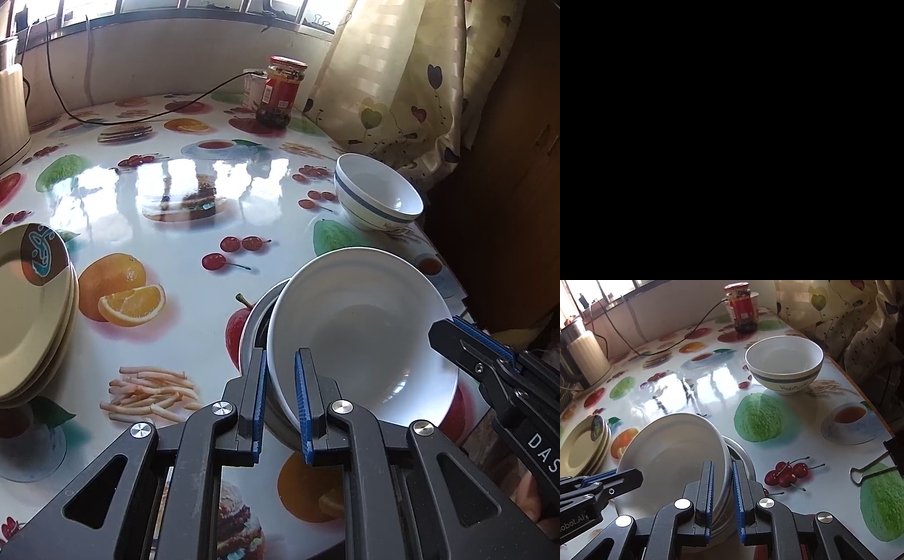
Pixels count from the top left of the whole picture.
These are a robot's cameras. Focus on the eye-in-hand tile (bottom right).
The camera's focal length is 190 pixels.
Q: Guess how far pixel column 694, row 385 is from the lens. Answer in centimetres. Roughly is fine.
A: 35 cm
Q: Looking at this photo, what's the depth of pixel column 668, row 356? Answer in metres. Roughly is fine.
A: 0.49 m
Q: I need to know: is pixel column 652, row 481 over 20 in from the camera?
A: No
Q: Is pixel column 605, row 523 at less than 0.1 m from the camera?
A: No
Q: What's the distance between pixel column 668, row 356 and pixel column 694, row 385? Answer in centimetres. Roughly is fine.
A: 21 cm
